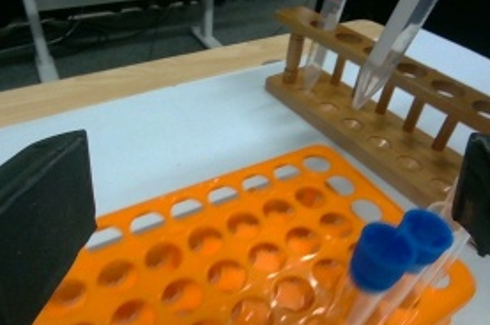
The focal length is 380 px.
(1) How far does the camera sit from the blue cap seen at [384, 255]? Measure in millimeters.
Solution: 109 millimeters
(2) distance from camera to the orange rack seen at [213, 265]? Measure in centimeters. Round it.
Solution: 18 centimeters
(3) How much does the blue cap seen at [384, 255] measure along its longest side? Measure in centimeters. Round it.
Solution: 2 centimeters
